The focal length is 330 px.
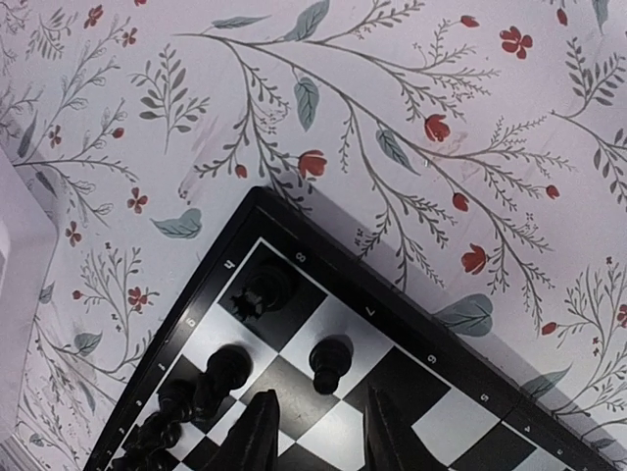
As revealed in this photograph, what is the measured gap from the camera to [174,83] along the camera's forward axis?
14.0cm

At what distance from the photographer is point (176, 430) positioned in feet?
0.446

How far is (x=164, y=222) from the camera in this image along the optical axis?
0.480 ft

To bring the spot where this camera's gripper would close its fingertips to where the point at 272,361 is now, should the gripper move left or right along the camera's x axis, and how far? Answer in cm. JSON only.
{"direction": "left", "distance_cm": 1.8}

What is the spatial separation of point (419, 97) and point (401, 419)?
0.379 ft

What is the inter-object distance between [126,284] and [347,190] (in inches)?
4.71

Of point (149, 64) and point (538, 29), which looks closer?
point (538, 29)

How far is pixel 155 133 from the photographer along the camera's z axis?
0.144 meters

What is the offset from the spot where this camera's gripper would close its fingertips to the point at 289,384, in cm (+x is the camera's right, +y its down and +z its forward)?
(-1.2, 0.8, 3.2)

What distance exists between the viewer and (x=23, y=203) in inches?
5.84

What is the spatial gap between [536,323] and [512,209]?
0.053 m

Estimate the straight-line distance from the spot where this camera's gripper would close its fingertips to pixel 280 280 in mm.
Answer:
46

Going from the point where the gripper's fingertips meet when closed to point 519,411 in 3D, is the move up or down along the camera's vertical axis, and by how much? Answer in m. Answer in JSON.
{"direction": "down", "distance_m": 0.024}

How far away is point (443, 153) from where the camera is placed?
0.409 ft

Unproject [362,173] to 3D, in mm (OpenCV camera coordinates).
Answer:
(19, -24, 130)

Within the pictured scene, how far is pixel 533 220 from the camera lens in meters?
0.121

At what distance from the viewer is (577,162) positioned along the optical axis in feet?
0.376

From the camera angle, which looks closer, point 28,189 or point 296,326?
point 296,326

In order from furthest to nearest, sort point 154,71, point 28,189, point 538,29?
1. point 28,189
2. point 154,71
3. point 538,29

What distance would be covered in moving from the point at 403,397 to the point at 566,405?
9.8 centimetres

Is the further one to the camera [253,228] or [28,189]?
[28,189]

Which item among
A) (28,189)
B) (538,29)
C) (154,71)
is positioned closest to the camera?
(538,29)

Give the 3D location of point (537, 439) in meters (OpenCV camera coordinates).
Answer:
(0.103, 0.095, 0.111)

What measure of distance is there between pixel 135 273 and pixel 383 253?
0.393 feet

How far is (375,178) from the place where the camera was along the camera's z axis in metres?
0.130

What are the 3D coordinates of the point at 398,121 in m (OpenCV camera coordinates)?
(0.033, -0.045, 0.127)

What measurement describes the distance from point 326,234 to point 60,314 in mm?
178
